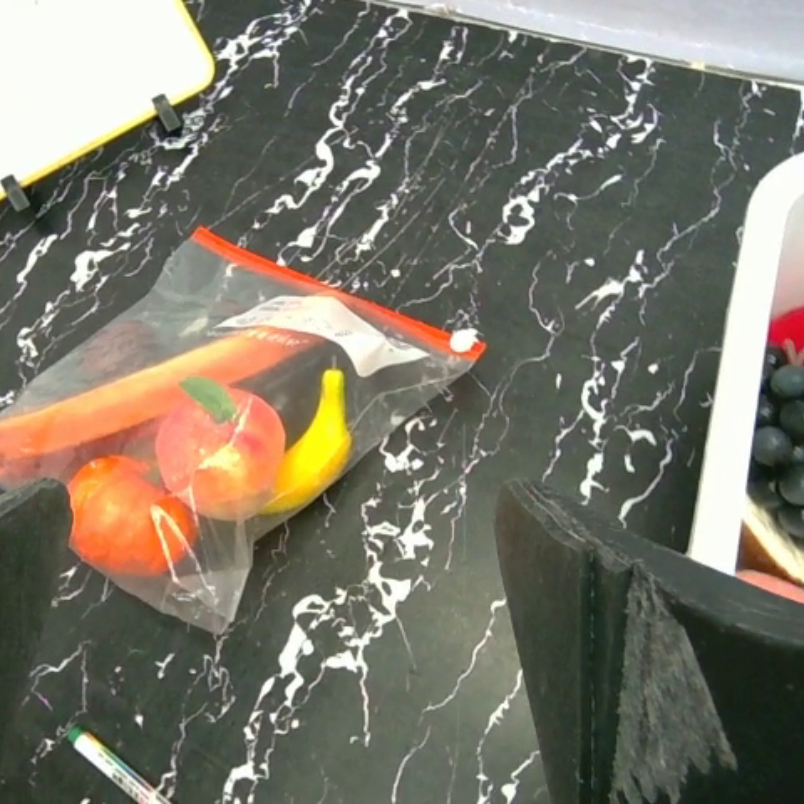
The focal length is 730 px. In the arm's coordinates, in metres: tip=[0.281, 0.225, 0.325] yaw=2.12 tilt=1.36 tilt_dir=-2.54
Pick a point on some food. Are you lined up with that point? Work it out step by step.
Food: at (223, 431)
Spot straight below the gripper: (426, 676)
Gap right in the image ~ -0.088 m
Gap up in the image ~ 0.116 m
Image right, in the arm's axes = (cos(yaw), sin(yaw)) = (cos(2.12), sin(2.12)) = (-0.522, 0.853)
Image up, in the arm's axes = (-sin(yaw), cos(yaw)) = (-0.853, -0.522)
Move = gap right * image right + gap up * image up = -0.088 * (-0.522, 0.853) + 0.116 * (-0.853, -0.522) = (-0.053, -0.136) m
Goal = tip + move = (0.281, 0.225) + (-0.053, -0.136) = (0.228, 0.089) m
Length of the move = sqrt((-0.053)**2 + (-0.136)**2) = 0.146 m
Lined up (within 0.02 m)? 0.146 >= 0.02, so no
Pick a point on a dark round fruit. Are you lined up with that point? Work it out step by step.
Dark round fruit: at (771, 451)
Spot straight below the gripper: (426, 676)
Gap right in the image ~ 0.179 m
Gap up in the image ~ 0.082 m
Image right, in the arm's axes = (cos(yaw), sin(yaw)) = (cos(2.12), sin(2.12)) = (-0.522, 0.853)
Image up, in the arm's axes = (-sin(yaw), cos(yaw)) = (-0.853, -0.522)
Move = gap right * image right + gap up * image up = 0.179 * (-0.522, 0.853) + 0.082 * (-0.853, -0.522) = (-0.163, 0.110) m
Goal = tip + move = (0.281, 0.225) + (-0.163, 0.110) = (0.118, 0.335) m
Length of the move = sqrt((-0.163)**2 + 0.110**2) = 0.197 m
Lined up (within 0.02 m)? 0.197 >= 0.02, so no
